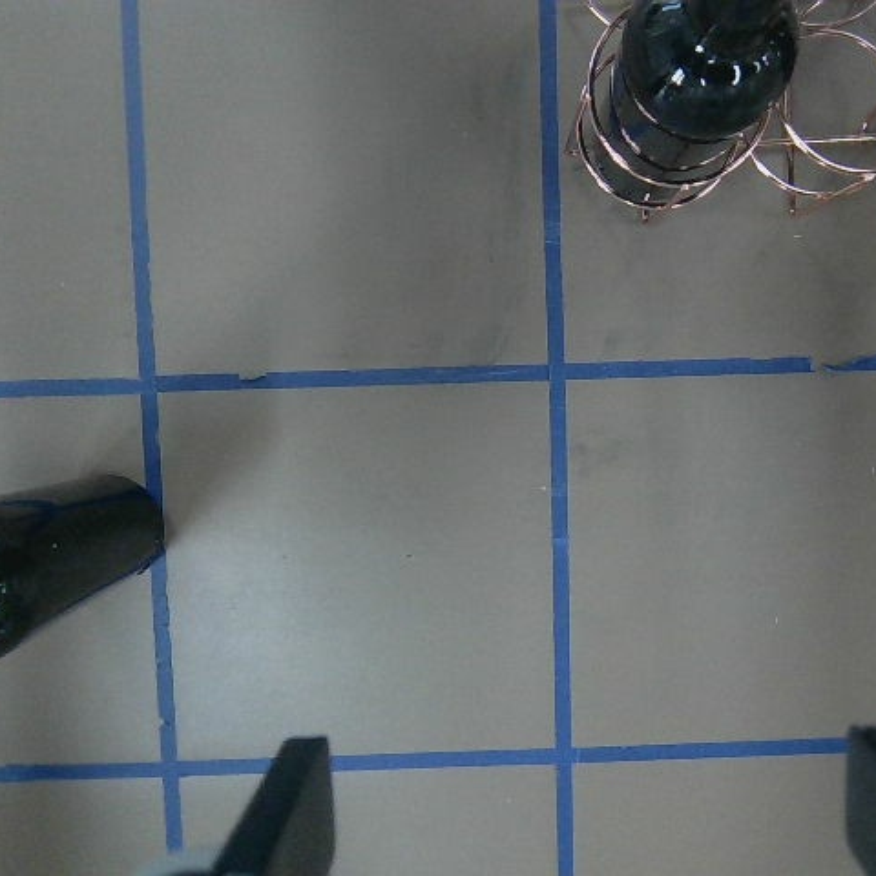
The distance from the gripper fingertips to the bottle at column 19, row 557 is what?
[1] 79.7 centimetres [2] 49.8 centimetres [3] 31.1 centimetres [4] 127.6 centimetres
3

